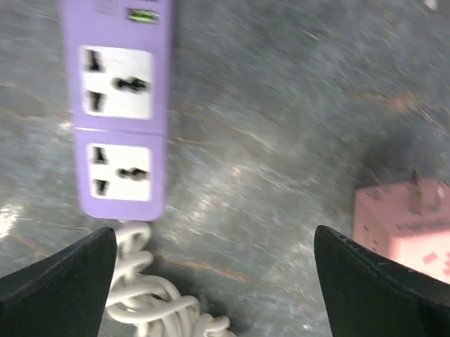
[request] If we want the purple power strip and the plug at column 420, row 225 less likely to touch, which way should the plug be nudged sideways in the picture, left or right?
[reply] right
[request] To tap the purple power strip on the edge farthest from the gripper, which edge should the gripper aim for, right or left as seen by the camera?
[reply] left
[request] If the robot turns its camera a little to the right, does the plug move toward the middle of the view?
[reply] yes
